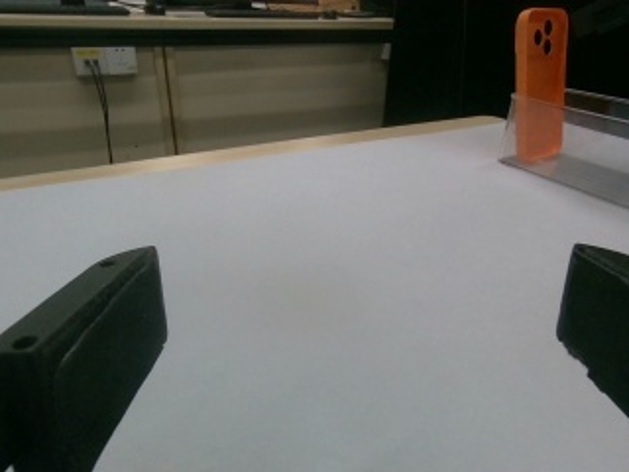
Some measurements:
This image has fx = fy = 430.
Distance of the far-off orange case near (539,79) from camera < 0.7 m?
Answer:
yep
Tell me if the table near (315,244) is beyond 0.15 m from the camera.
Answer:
yep
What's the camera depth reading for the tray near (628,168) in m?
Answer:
0.36 m
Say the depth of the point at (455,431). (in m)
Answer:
0.18 m
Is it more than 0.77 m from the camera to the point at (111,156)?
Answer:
yep
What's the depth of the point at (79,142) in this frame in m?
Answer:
1.33 m
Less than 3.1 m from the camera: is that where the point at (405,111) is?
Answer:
yep
